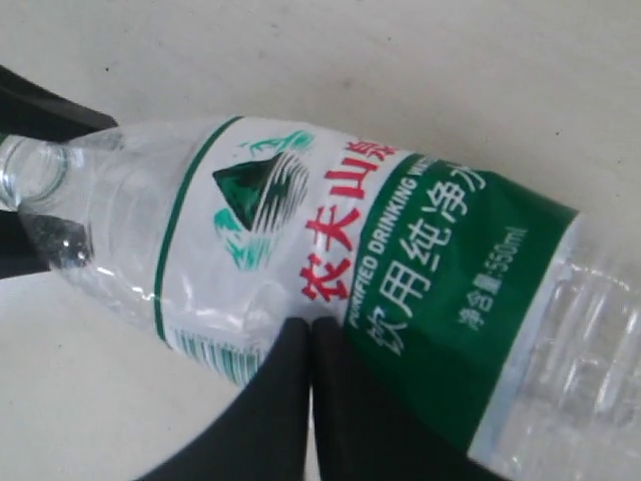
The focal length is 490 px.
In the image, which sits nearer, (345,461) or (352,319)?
(345,461)

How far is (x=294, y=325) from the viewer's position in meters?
0.109

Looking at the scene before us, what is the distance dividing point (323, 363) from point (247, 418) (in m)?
0.023

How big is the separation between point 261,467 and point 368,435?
16 mm

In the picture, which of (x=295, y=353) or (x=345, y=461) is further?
(x=295, y=353)

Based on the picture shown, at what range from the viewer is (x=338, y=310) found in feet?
0.364

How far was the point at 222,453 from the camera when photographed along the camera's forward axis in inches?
2.53

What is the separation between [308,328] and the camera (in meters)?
0.109

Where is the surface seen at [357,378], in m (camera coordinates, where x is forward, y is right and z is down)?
(0.087, 0.007, 0.028)

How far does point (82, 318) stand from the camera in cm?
22.6

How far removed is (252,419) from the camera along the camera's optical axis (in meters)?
0.074

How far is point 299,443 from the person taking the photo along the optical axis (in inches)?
2.64

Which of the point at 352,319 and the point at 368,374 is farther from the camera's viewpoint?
the point at 352,319

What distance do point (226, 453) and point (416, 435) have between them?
2.6cm

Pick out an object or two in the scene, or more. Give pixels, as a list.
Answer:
- white-and-green label [330,241]

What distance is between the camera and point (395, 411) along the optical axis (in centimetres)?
7.7

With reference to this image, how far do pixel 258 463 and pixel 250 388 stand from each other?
0.88 inches

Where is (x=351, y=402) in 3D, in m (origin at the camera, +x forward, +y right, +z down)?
(0.079, 0.005, 0.029)
